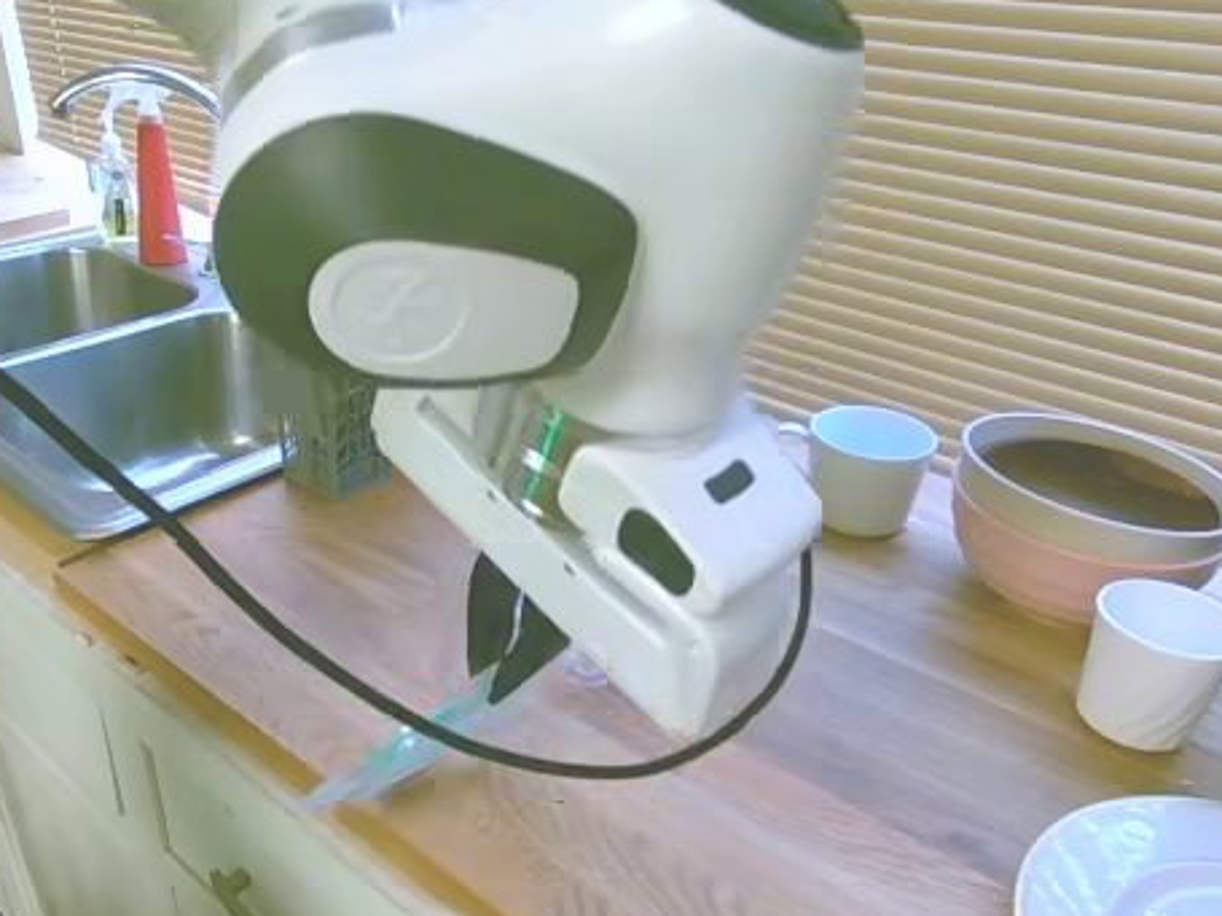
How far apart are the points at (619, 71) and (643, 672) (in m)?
0.22
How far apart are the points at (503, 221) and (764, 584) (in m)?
0.16
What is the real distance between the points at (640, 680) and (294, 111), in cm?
24.2
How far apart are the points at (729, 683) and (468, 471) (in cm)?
13.4
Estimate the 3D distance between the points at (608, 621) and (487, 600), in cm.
8.5
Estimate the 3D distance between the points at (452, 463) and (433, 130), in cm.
20.0
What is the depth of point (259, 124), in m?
0.26
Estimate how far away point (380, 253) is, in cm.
25.6
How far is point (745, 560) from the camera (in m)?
0.34
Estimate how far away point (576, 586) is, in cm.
40.5
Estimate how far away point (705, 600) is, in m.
0.33
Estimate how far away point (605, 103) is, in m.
0.26
